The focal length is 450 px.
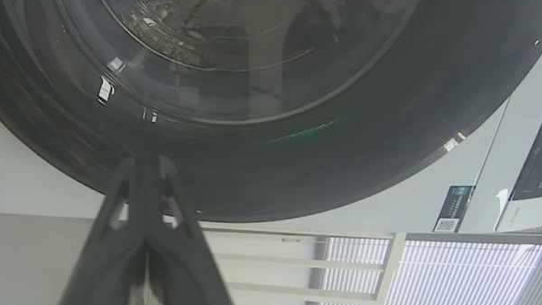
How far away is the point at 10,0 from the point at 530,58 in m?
0.37

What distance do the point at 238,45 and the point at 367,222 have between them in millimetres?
237

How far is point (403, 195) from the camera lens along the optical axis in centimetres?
47.4

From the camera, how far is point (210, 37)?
14.31 inches

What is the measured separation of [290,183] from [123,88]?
0.17 metres

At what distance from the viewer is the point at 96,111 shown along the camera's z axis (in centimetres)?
35.9

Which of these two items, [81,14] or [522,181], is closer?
[81,14]

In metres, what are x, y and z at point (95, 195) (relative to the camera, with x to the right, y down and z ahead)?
(-0.186, 0.049, 0.460)

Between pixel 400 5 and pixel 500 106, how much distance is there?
106mm

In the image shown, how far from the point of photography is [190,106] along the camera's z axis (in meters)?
0.38

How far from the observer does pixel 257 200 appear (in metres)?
0.41

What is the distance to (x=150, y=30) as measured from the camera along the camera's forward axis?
35.7 cm

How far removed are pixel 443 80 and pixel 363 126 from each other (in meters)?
0.07

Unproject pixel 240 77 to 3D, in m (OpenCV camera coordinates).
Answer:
(-0.025, -0.062, 0.378)

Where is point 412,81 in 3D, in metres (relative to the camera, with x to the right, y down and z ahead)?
(0.104, -0.055, 0.365)

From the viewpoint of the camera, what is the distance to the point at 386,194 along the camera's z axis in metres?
0.47

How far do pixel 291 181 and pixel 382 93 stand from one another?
0.10 metres

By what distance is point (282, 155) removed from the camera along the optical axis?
15.64 inches

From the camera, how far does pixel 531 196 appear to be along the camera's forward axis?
19.18 inches

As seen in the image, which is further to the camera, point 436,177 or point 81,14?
point 436,177
